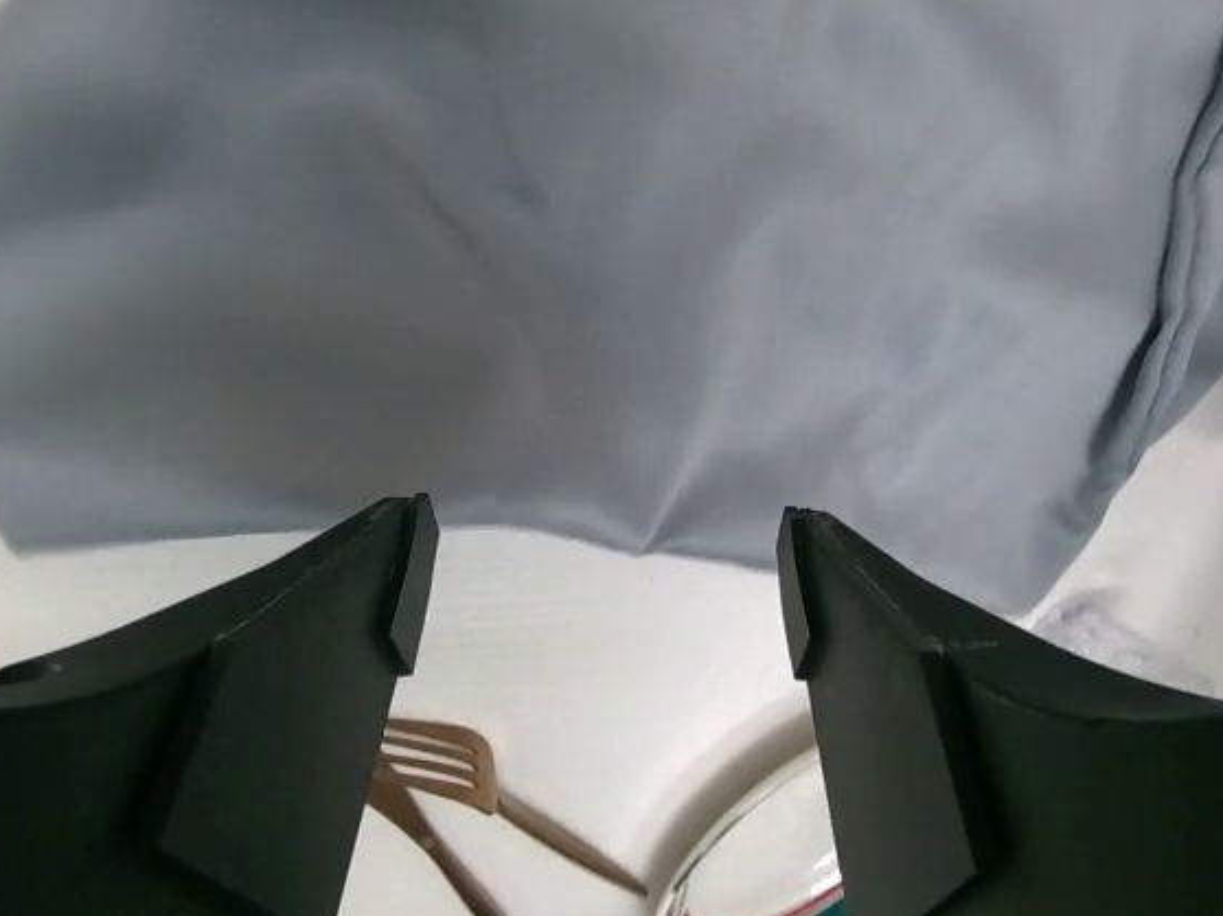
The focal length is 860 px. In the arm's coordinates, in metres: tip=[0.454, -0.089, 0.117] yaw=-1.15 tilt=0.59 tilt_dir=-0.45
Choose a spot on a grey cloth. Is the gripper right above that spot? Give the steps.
Grey cloth: at (623, 220)
Going straight down, the gripper lands at: (442, 320)
Gap right in the picture ≈ 0.051 m
Gap up in the picture ≈ 0.021 m
Picture right, in the arm's axes = (cos(yaw), sin(yaw)) = (cos(-1.15), sin(-1.15)) = (0.408, -0.913)
Picture up, in the arm's axes = (-sin(yaw), cos(yaw)) = (0.913, 0.408)
Move = gap right × picture right + gap up × picture up = 0.051 × (0.408, -0.913) + 0.021 × (0.913, 0.408) = (0.040, -0.038) m
New position = tip + move = (0.454, -0.089) + (0.040, -0.038) = (0.494, -0.127) m
Distance to move = √(0.040² + (-0.038)²) = 0.055 m
Lined up (within 0.02 m)? 0.055 ≥ 0.02, so no
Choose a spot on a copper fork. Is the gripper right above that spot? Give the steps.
Copper fork: at (443, 759)
Going straight down, the gripper lands at: (442, 320)
Gap right in the picture ≈ -0.016 m
Gap up in the picture ≈ -0.171 m
Picture right, in the arm's axes = (cos(yaw), sin(yaw)) = (cos(-1.15), sin(-1.15)) = (0.408, -0.913)
Picture up, in the arm's axes = (-sin(yaw), cos(yaw)) = (0.913, 0.408)
Move = gap right × picture right + gap up × picture up = -0.016 × (0.408, -0.913) + (-0.171) × (0.913, 0.408) = (-0.163, -0.055) m
New position = tip + move = (0.454, -0.089) + (-0.163, -0.055) = (0.291, -0.144) m
Distance to move = √((-0.163)² + (-0.055)²) = 0.172 m
Lined up (within 0.02 m)? 0.172 ≥ 0.02, so no
